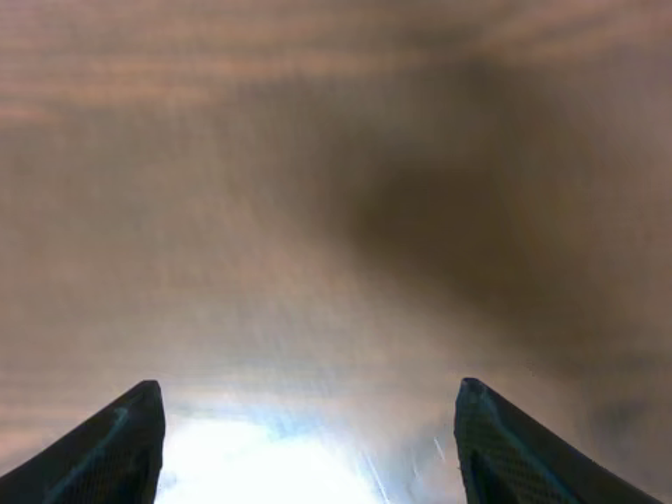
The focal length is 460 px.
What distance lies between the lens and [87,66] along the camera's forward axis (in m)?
0.26

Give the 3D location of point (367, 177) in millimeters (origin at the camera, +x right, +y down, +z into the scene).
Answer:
(16, -40, 245)

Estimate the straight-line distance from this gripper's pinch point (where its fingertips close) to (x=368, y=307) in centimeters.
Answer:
14.2

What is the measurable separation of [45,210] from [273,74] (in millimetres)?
151

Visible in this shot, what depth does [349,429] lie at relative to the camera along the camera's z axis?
226mm

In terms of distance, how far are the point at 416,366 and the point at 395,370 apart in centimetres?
1.1

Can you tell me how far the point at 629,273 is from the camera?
0.23m

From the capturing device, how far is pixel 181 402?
0.751 ft

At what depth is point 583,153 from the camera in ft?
0.80

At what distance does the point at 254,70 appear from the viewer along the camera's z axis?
0.26m

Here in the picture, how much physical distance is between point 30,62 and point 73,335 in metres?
0.17

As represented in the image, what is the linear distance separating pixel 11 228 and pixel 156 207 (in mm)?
85

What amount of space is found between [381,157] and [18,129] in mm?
212

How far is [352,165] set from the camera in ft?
0.81

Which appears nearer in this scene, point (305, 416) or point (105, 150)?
point (305, 416)

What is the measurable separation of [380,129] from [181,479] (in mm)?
209

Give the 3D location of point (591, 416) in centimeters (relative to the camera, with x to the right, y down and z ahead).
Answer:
(12.2, 7.9, 22.4)

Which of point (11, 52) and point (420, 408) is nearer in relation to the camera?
point (420, 408)

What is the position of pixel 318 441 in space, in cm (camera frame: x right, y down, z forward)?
(-0.9, 9.4, 22.5)

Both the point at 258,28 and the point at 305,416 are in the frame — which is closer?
the point at 305,416

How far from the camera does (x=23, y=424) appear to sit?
228 millimetres

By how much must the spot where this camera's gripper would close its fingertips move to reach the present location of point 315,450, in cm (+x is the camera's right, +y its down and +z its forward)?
(-0.4, 6.4, 13.0)

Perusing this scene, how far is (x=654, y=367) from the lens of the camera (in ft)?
0.74

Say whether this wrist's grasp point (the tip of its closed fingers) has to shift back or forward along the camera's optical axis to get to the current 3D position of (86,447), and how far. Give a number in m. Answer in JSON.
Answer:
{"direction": "back", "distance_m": 0.030}

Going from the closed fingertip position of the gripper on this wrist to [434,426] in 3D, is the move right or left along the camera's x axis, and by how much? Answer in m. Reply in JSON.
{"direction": "right", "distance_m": 0.054}
